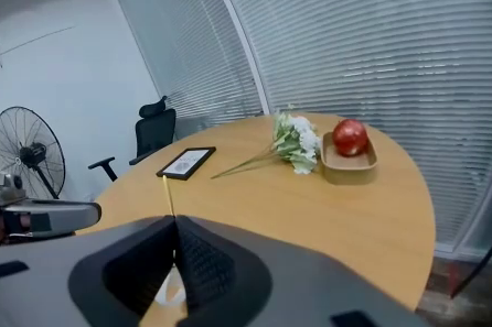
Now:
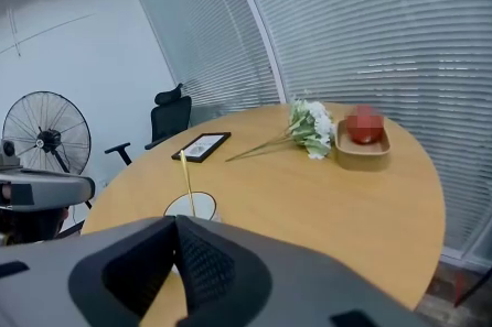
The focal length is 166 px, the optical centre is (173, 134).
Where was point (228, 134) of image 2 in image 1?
[213, 149]
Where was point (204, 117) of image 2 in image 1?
[189, 129]
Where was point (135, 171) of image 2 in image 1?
[120, 187]
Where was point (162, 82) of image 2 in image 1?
[146, 94]
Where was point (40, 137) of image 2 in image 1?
[20, 152]
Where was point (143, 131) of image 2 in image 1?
[128, 145]
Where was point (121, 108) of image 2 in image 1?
[105, 121]
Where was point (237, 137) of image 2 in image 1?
[222, 151]
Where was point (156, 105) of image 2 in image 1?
[140, 117]
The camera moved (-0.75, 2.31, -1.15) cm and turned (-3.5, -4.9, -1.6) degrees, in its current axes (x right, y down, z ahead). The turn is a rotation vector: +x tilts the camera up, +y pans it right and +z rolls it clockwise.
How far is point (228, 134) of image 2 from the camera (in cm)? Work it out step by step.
Match in image 1: (213, 149)
Lens distortion: small
With the camera's turn undone = (213, 149) rotated by (3.5, 4.9, 1.6) degrees = (228, 140)
Shift in y = 140 - 134 = 6 px, too small to triangulate
Depth by eye ~ 62.5 cm
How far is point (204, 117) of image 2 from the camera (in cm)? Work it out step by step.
Match in image 1: (189, 129)
Lens distortion: small
With the camera's turn undone = (189, 129) rotated by (3.5, 4.9, 1.6) degrees = (204, 119)
Shift in y = 119 - 117 = 2 px, too small to triangulate
Depth by eye ~ 150.0 cm
